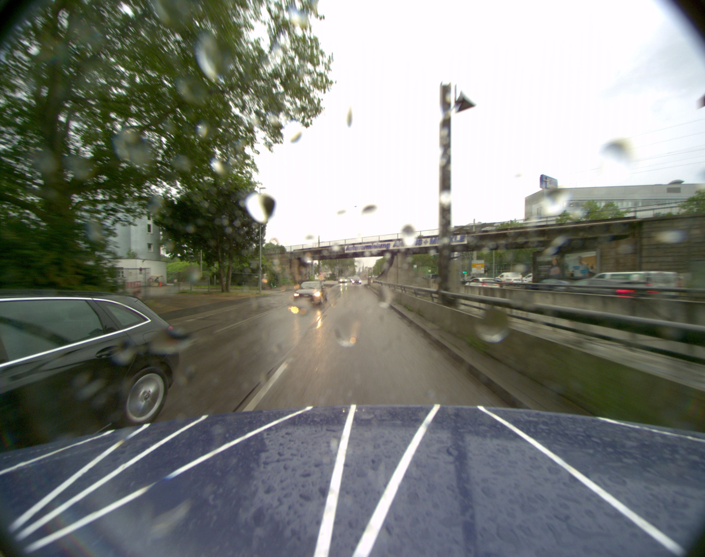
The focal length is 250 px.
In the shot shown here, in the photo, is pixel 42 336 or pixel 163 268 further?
pixel 163 268

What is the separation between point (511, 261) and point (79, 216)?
75346mm

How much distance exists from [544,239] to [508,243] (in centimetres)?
495

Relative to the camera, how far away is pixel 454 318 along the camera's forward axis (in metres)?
5.59

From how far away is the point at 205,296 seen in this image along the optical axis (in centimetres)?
2037

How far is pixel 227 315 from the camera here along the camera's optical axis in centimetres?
1143

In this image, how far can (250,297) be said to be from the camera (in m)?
20.6

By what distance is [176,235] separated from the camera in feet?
59.8

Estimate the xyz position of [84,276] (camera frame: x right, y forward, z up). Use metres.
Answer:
(-10.53, 9.70, 0.20)

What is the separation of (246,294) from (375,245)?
1931cm

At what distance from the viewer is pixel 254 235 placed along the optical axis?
24.4 m

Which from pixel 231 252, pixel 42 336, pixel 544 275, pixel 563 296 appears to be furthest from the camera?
pixel 544 275

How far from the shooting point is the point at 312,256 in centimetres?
4978

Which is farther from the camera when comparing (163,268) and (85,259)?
(163,268)

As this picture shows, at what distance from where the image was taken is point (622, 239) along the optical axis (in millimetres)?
22776

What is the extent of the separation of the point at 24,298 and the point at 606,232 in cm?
3716

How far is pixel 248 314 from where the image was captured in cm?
1175

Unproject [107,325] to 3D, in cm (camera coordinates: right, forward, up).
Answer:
(-249, 250, -44)

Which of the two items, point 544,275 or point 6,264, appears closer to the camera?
point 6,264

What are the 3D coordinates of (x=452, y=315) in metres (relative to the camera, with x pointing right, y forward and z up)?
(2.41, 6.04, -0.83)

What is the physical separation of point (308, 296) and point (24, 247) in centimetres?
1068

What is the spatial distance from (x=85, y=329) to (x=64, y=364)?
36 centimetres

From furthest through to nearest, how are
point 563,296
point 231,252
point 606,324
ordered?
point 231,252, point 563,296, point 606,324
